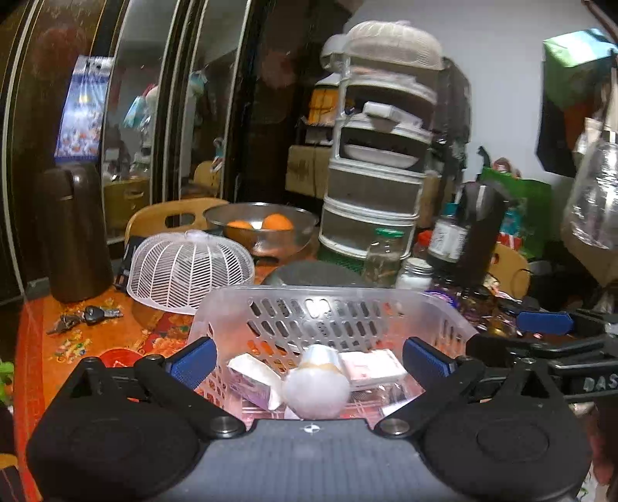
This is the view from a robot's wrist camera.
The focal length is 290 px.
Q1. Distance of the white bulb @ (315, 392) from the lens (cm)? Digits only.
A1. 26.7

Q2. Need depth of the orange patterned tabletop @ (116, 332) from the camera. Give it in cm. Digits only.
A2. 38.0

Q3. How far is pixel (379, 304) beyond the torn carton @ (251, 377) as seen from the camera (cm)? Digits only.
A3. 5.4

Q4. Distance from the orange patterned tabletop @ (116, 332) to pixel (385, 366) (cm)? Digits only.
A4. 40.7

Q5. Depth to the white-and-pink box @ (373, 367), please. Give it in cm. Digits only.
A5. 32.1

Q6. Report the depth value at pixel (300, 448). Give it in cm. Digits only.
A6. 4.9

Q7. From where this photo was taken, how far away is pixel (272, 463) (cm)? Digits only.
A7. 4.5

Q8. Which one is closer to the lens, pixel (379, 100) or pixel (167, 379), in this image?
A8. pixel (167, 379)

